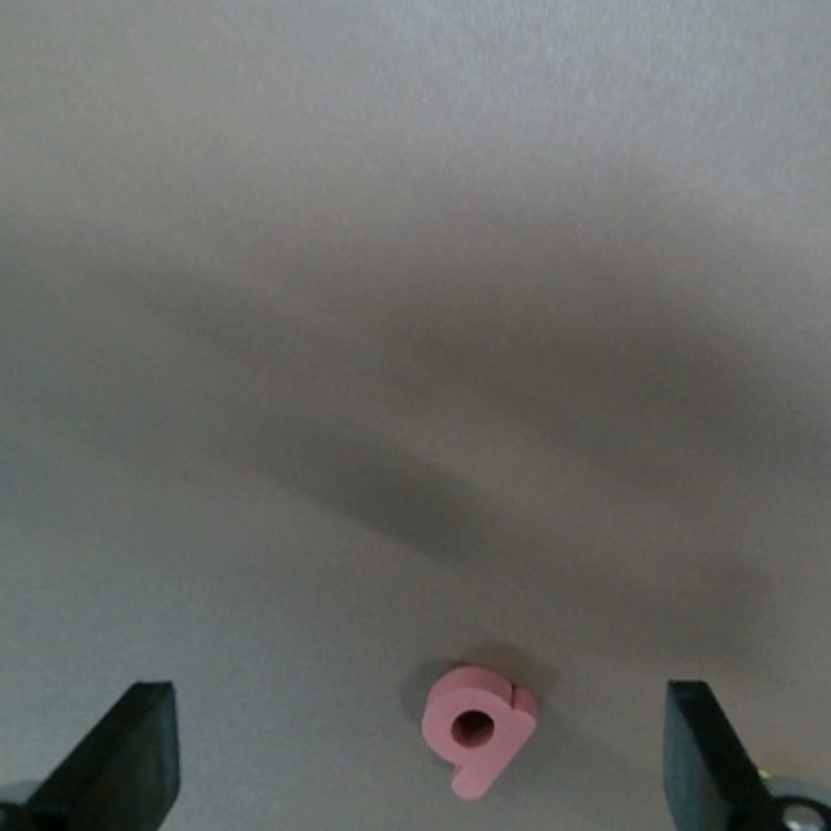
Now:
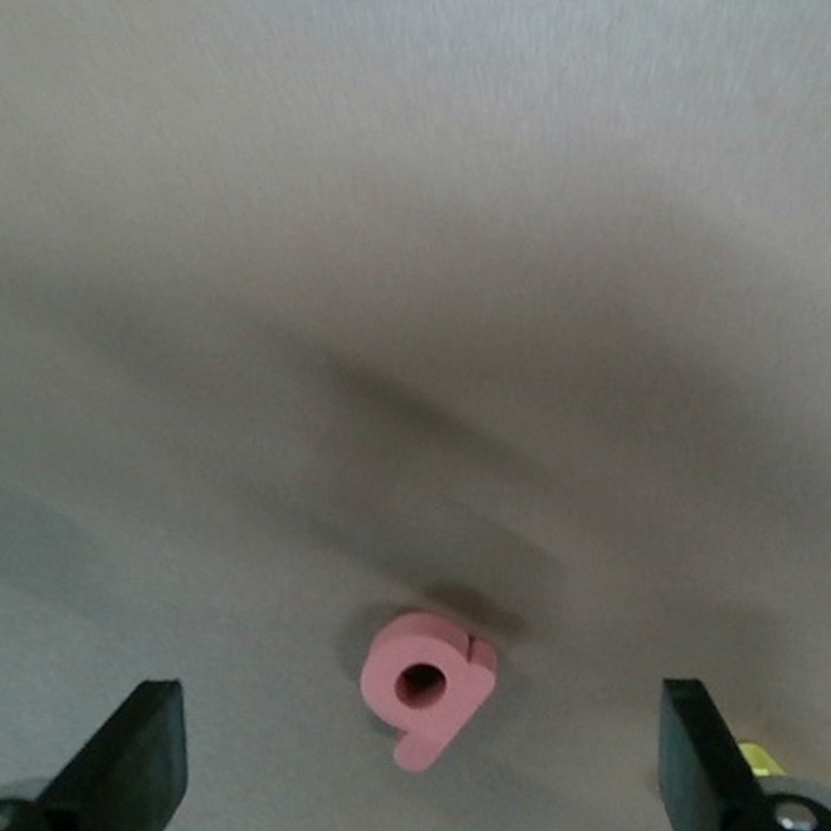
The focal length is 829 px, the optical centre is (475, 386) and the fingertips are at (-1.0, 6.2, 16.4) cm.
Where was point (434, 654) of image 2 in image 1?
[483, 703]
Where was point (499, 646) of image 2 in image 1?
[538, 693]
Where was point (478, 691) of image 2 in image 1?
[521, 732]
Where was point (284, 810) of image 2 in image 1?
out of view
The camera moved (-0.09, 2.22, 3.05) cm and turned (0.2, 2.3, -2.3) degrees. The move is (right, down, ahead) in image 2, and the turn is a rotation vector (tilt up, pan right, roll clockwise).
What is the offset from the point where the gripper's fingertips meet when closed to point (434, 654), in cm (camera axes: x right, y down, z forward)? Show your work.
In image 1: (483, 703)
Lens distortion: small
Corrected for the turn = (483, 703) rotated by (-0.2, -2.3, 2.3) degrees = (437, 706)
Shift in y = 706 - 654 = 52 px
Pixels from centre = 706 - 386 = 320 px
Depth = (focal length · move down - pixels from centre · move ahead) / shift = (829 · 2.22 - 320 · 3.05) / 52 = (1840.38 - 976) / 52 = 864.38 / 52 = 16.6 cm
Right of the camera = (x - centre x) · depth / focal length = (434 - 475) · 16.6 / 829 = -0.8 cm
Down from the camera = (y - centre y) · depth / focal length = (654 - 386) · 16.6 / 829 = 5.4 cm
Offset = (right, down, depth) - fingertips = (-0.8, 5.4, 16.6) - (-1.0, 6.2, 16.4) = (0.2, -0.8, 0.2) cm
Would the fingertips close on that exact spot? yes
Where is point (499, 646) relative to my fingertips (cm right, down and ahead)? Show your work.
In image 1: (538, 693)
Lens distortion: small
Corrected for the turn = (538, 693) rotated by (-0.2, -2.3, 2.3) degrees = (492, 697)
Shift in y = 697 - 646 = 51 px
Pixels from centre = 697 - 386 = 311 px
Depth = (focal length · move down - pixels from centre · move ahead) / shift = (829 · 2.22 - 311 · 3.05) / 51 = (1840.38 - 948.55) / 51 = 891.83 / 51 = 17.5 cm
Right of the camera = (x - centre x) · depth / focal length = (499 - 475) · 17.5 / 829 = 0.5 cm
Down from the camera = (y - centre y) · depth / focal length = (646 - 386) · 17.5 / 829 = 5.5 cm
Offset = (right, down, depth) - fingertips = (0.5, 5.5, 17.5) - (-1.0, 6.2, 16.4) = (1.5, -0.7, 1.1) cm
Would the fingertips close on that exact spot? maybe
